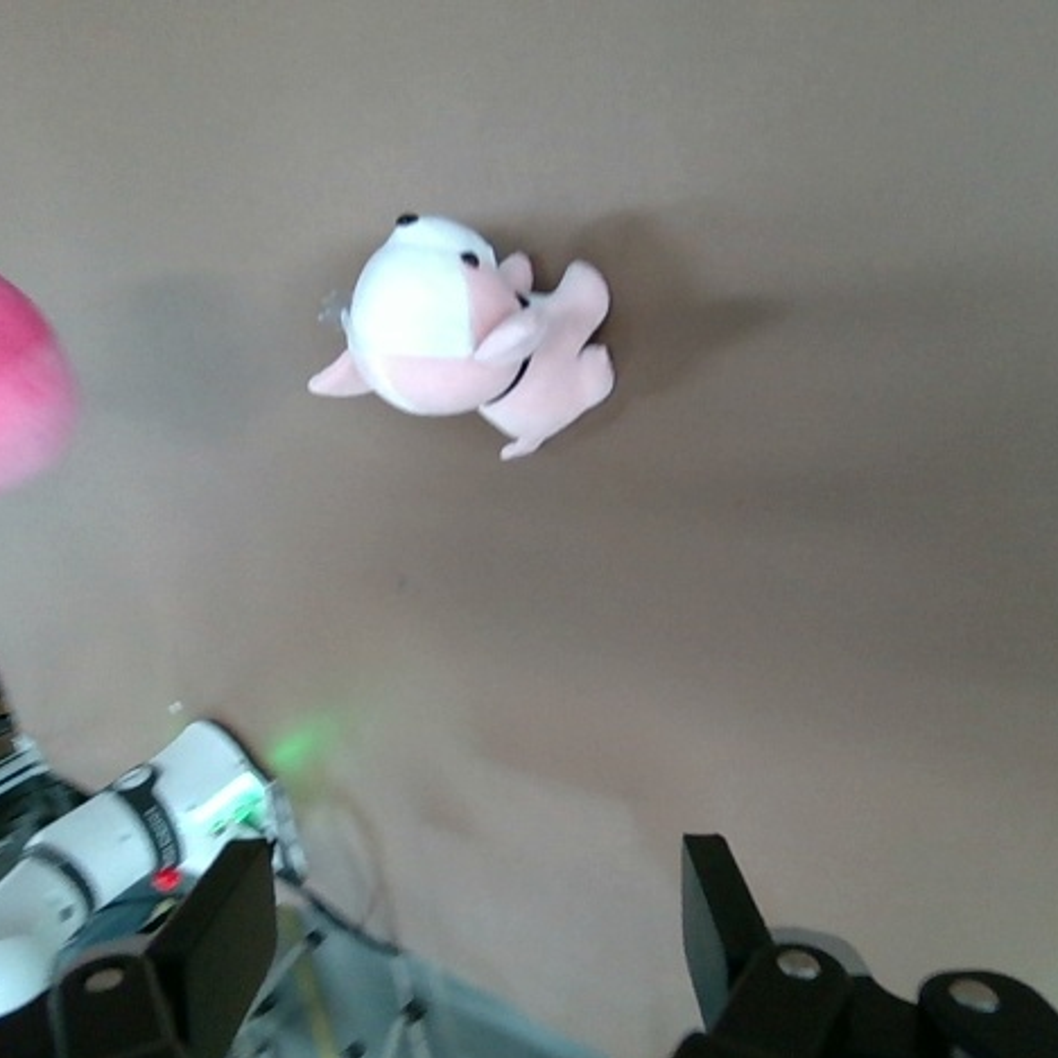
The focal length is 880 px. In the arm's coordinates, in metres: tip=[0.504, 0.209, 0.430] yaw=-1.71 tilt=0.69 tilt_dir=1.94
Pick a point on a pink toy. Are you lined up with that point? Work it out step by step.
Pink toy: pixel (451, 337)
Going straight down, the gripper lands at: (962, 384)
Error right in the picture ≈ -0.237 m
Error up in the picture ≈ 0.026 m
Picture right, in the arm's axes = (cos(yaw), sin(yaw)) = (cos(-1.71), sin(-1.71)) = (-0.139, -0.990)
Picture up, in the arm's axes = (-sin(yaw), cos(yaw)) = (0.990, -0.139)
Move = error right × picture right + error up × picture up = -0.237 × (-0.139, -0.990) + 0.026 × (0.990, -0.139) = (0.059, 0.231) m
Target = tip + move = (0.504, 0.209) + (0.059, 0.231) = (0.563, 0.440) m
Distance to move = √(0.059² + 0.231²) = 0.238 m
Lined up (within 0.02 m)? 0.238 ≥ 0.02, so no
